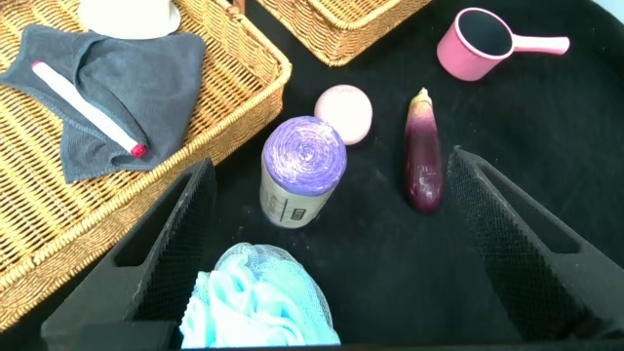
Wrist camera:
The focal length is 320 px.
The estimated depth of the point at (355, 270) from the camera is 317 millimetres.
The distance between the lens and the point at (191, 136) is 329 millimetres.
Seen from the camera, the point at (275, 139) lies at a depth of 234 millimetres.
